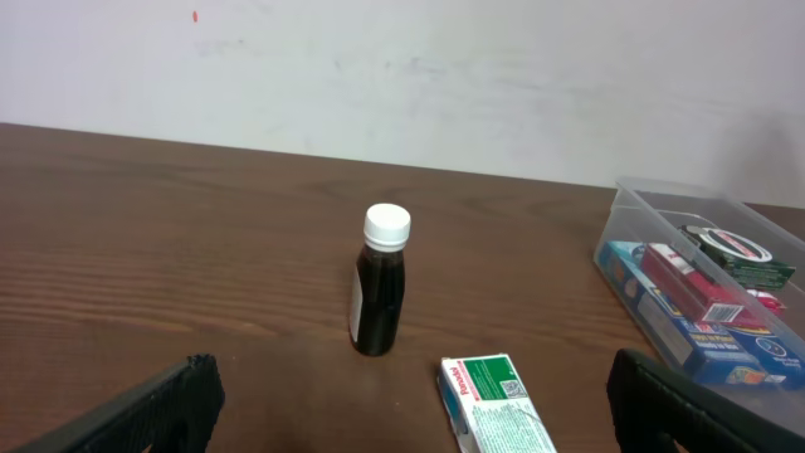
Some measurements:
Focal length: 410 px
Express the bottle's location in a fingertip-centered frame whose axes match the camera (x forward, y left, z up). Units: cm.
[18.1, 1.6, -0.3]
